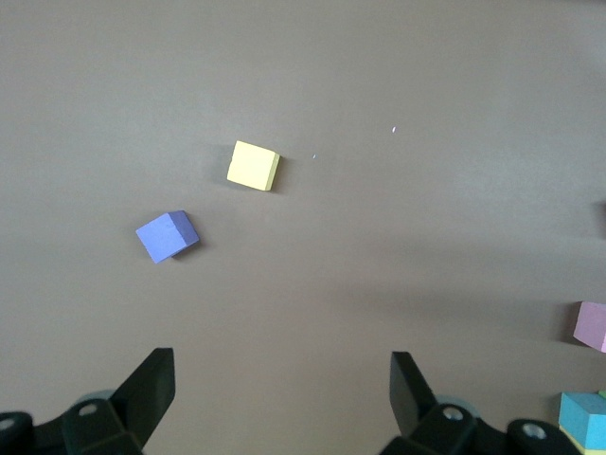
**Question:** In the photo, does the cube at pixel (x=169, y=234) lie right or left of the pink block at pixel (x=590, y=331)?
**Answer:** left

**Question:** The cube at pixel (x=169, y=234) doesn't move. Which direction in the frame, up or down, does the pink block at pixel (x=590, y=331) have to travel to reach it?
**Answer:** up

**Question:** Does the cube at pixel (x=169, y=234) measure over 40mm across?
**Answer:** yep

